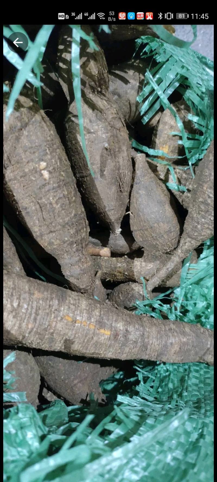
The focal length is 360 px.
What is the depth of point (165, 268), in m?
0.511
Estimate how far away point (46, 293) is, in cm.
42.9
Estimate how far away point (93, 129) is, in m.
0.450
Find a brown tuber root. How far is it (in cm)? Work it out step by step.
Location: (94, 327)
Opposite edges: (5, 306), (211, 351)
Span in pixels = √((211 - 5)² + (351 - 306)²) = 211 px
Real span ≈ 26.0 cm
Depth = focal length × real span / span in pixels = 360 × 26.0 / 211 = 44.4 cm
